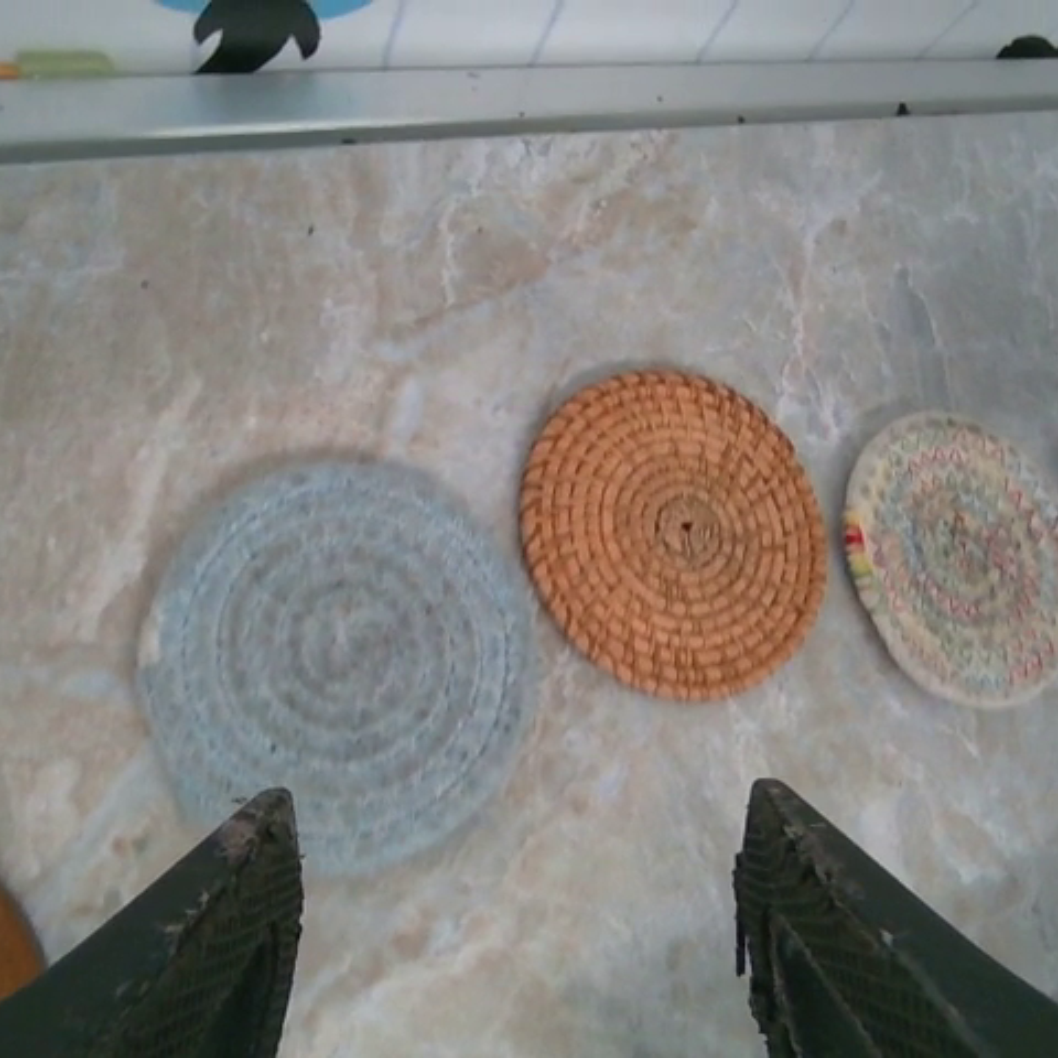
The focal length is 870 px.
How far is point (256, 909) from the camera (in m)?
0.079
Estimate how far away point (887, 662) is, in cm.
29.1
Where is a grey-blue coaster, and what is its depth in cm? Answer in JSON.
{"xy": [338, 657], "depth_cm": 23.0}
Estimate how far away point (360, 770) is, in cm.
22.4
